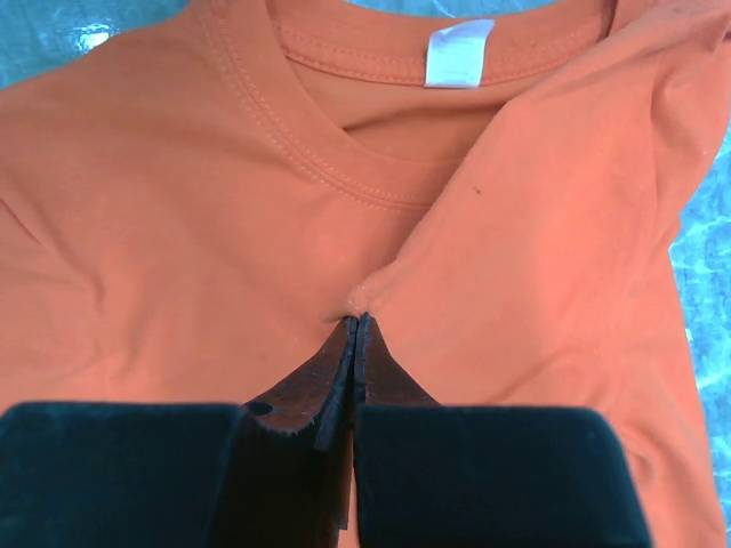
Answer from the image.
### Do you know how wide the white label is, in centimetres? Digits only.
2.5

